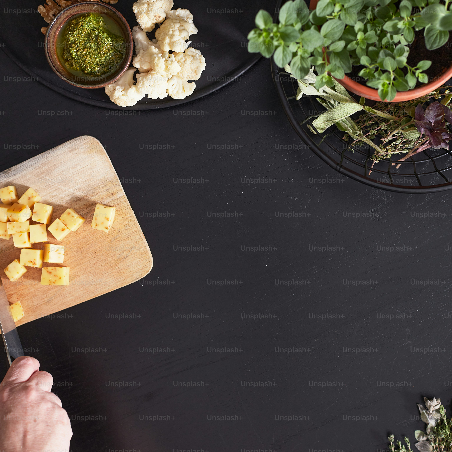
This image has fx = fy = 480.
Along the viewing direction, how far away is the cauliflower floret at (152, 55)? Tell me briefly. It's roughly 0.477 meters from the lens.
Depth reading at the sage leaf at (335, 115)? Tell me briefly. Roughly 0.450 meters.
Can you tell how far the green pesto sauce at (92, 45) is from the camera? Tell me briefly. 0.474 meters or so.
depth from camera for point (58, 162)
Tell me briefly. It's 0.505 meters away.
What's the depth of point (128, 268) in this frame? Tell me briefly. Point (128, 268) sits about 0.510 meters away.
